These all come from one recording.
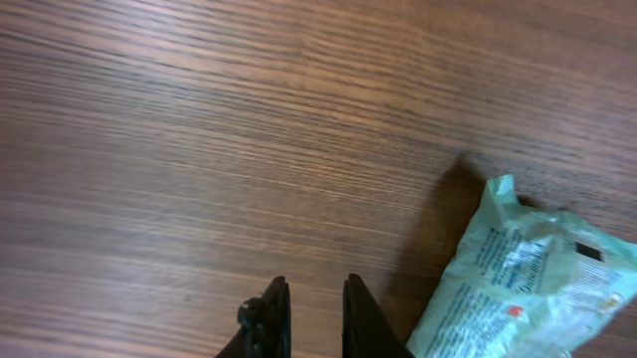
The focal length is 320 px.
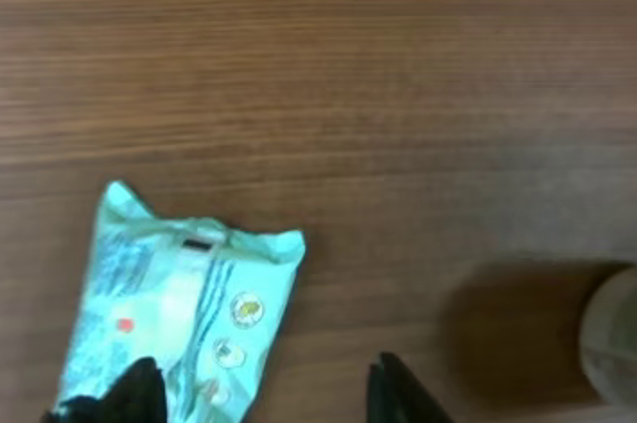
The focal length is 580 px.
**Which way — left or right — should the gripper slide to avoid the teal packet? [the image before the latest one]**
Left

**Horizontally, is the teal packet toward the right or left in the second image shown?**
Left

